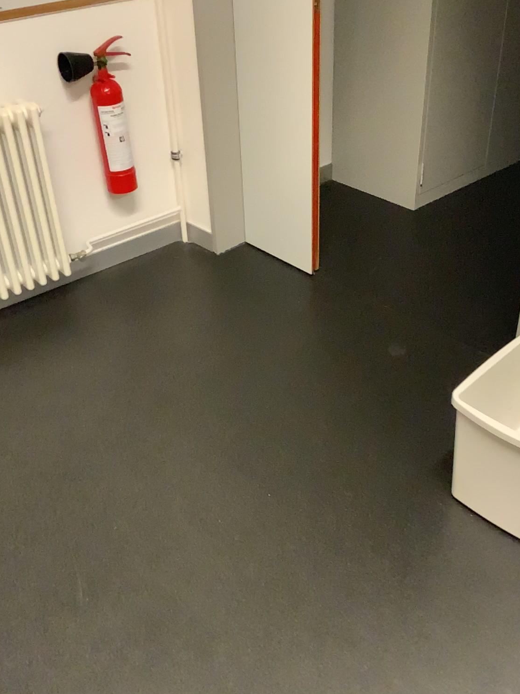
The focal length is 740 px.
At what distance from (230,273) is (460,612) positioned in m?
1.56

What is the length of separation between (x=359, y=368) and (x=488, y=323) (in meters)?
0.51

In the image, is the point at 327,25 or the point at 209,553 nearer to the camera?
the point at 209,553

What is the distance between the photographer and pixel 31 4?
2.35 m

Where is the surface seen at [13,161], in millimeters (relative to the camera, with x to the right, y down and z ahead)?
(-765, -574, 2287)

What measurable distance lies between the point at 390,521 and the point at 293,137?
4.50 feet

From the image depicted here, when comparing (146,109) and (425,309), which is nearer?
(425,309)

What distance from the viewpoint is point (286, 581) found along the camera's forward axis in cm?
167

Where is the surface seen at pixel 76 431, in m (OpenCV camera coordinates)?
(-0.51, 0.24, 2.11)

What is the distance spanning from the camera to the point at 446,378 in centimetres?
224

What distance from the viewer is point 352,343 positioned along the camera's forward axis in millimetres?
2396

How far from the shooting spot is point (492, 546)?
1723 mm

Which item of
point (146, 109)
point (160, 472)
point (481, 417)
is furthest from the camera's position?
point (146, 109)

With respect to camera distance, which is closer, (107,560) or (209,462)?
(107,560)

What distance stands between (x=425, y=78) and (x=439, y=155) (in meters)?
0.39

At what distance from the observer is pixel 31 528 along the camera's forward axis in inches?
71.6

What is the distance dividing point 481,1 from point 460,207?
0.84 m

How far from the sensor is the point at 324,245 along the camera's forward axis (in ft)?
9.68

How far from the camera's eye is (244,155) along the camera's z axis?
274 centimetres

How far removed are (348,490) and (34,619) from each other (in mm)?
781

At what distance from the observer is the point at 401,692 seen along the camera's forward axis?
1449mm

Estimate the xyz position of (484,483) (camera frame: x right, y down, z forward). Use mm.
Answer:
(517, 312, 1721)

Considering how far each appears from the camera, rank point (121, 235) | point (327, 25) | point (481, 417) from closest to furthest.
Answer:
point (481, 417) < point (121, 235) < point (327, 25)
